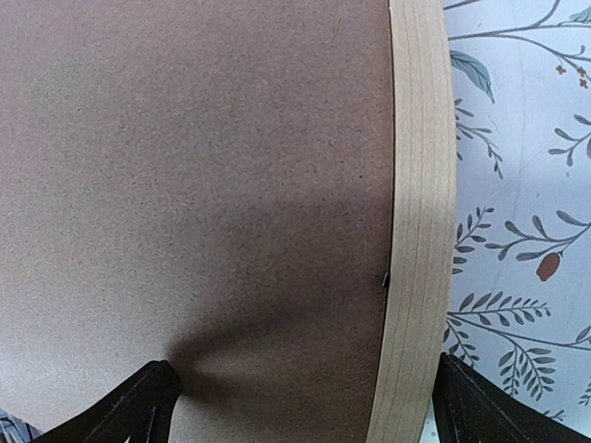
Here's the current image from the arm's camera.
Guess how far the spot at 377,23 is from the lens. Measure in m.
0.090 m
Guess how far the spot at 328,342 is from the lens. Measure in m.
0.091 m
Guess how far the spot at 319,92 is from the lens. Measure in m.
0.091 m
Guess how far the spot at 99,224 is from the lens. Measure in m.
0.097 m
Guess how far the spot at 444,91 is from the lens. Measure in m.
0.083 m
